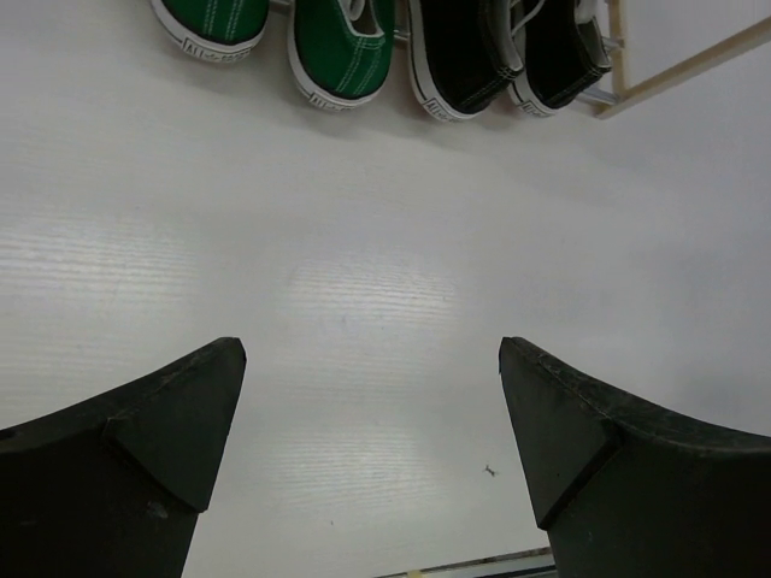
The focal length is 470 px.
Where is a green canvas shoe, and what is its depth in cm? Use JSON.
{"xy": [341, 39], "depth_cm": 26.5}
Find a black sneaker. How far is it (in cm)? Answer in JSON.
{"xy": [560, 48], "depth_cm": 35.2}
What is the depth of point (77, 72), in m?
0.29
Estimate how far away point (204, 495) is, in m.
0.12
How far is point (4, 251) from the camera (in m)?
0.27
